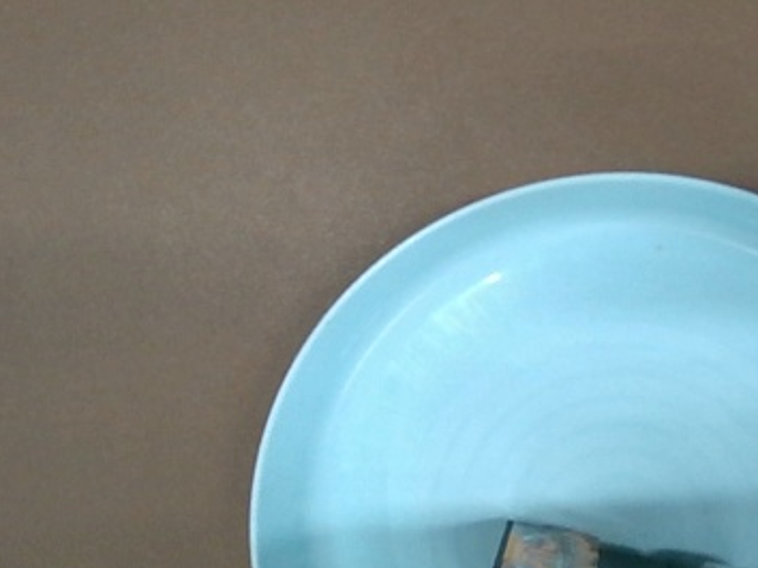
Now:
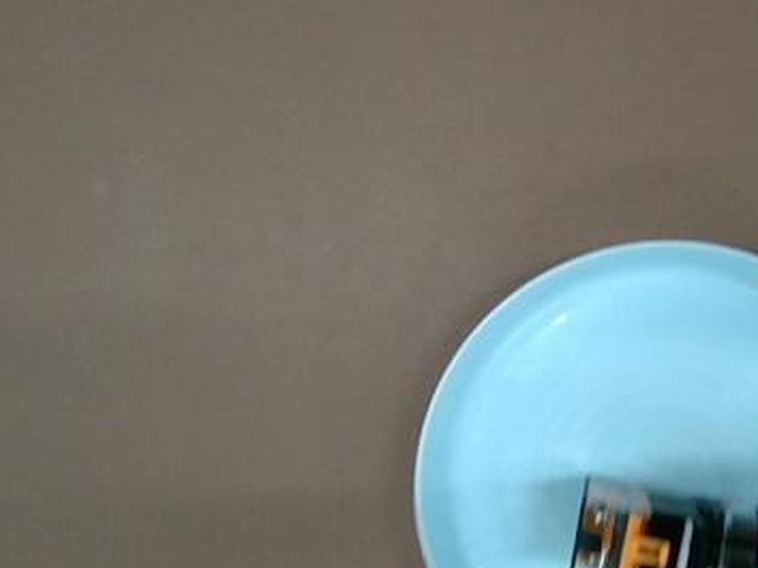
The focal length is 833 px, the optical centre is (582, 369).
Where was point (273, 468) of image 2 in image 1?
[57, 504]
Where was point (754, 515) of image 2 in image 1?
out of view
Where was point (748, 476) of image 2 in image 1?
[743, 522]
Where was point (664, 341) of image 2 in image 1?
[622, 323]
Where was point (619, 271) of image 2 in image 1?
[554, 216]
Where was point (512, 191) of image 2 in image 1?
[396, 98]
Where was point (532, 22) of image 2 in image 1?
out of view
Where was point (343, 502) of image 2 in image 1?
[161, 553]
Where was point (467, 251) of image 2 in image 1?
[331, 188]
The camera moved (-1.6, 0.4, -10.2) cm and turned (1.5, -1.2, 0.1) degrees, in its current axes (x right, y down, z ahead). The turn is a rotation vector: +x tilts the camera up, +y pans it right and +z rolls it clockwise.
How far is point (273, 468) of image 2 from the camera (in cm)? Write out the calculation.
Same point in image 1: (57, 504)
Lens distortion: small
Corrected for the turn = (57, 504) rotated by (-1.5, 1.2, -0.1) degrees = (79, 525)
Shift in x = 79 - 273 = -194 px
Pixels from centre = 79 - 582 = -503 px
Depth = (focal length * move right - pixels from centre * move ahead) / shift = (833 * (-1.6) - (-503) * (-10.2)) / (-194) = (-1332.8 - 5130.6) / (-194) = -6463.4 / (-194) = 33.3 cm
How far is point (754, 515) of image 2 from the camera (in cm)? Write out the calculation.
Same point in image 1: out of view, so can't triangulate
Depth: about 30.2 cm
